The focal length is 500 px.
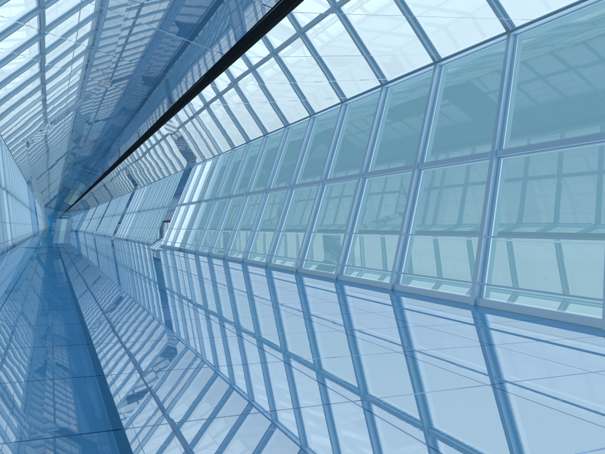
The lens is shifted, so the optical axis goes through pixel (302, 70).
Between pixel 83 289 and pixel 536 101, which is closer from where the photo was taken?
pixel 83 289

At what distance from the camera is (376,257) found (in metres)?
38.9

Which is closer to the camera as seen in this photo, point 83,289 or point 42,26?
point 83,289

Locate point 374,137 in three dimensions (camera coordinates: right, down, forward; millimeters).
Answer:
(1714, 1585, 11946)

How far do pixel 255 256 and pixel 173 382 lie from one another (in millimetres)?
30749

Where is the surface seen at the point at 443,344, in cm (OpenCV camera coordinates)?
(124, 240, 439)

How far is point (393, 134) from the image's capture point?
45128 mm

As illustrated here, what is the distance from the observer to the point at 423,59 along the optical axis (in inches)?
402

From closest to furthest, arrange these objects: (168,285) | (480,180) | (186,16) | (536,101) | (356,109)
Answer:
(186,16) → (168,285) → (356,109) → (480,180) → (536,101)

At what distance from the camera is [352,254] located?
122ft

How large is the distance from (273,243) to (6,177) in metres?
14.5

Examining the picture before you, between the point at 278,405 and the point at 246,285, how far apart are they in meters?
6.43

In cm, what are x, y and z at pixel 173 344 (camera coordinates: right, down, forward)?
(-104, 220, 402)

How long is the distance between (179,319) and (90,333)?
40.8 inches

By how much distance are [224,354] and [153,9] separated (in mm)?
4655

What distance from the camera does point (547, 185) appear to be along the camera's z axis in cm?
5178

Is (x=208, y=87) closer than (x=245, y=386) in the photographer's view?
No

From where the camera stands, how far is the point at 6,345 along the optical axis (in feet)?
12.5

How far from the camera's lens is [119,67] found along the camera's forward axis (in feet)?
31.8

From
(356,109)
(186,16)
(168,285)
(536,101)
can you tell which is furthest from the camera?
(536,101)

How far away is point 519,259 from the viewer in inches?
1895

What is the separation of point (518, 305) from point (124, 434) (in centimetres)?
578

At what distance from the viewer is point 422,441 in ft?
7.45
